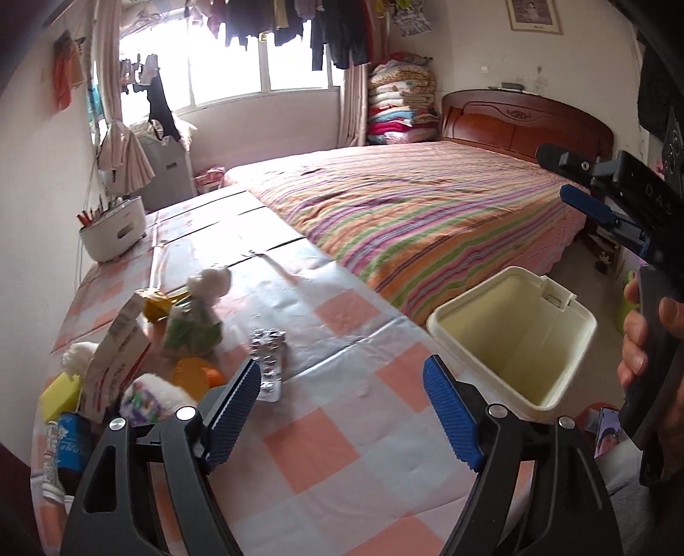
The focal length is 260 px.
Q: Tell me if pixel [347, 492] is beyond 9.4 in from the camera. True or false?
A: false
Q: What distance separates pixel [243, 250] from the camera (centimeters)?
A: around 44.2 cm
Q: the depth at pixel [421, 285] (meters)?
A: around 0.397 m
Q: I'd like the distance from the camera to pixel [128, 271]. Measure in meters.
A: around 0.432 m
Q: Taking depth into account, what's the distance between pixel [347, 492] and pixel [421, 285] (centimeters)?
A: around 31.7 cm
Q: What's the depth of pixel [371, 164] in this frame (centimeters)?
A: around 100.1 cm
